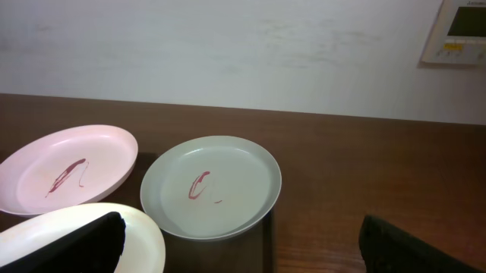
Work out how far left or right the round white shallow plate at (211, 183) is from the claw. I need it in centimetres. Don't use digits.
four centimetres to the left
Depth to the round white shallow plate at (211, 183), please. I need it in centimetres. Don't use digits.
thirty-five centimetres
